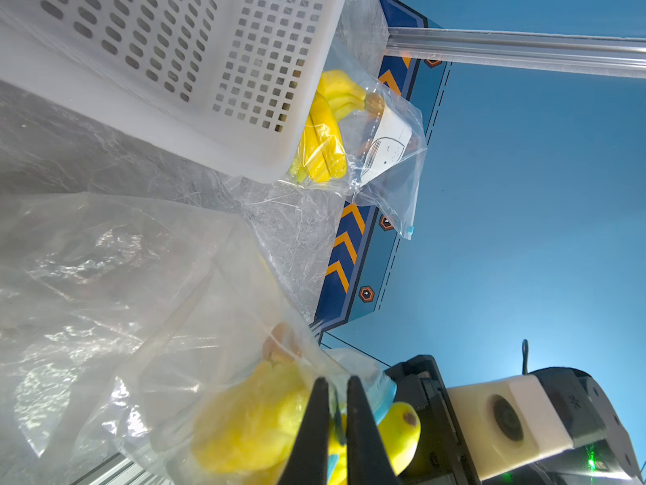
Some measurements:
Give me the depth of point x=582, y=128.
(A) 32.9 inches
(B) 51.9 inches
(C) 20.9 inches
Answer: (C) 20.9 inches
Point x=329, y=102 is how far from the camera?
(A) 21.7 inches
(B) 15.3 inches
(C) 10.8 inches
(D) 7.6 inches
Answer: (B) 15.3 inches
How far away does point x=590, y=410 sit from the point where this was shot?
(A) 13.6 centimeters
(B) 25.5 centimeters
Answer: (A) 13.6 centimeters
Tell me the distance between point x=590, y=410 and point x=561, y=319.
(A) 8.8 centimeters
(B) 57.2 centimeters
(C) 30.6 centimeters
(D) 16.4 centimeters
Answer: (B) 57.2 centimeters
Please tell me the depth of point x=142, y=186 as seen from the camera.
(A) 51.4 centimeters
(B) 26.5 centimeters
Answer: (B) 26.5 centimeters
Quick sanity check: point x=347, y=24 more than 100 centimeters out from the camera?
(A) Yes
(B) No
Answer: (B) No
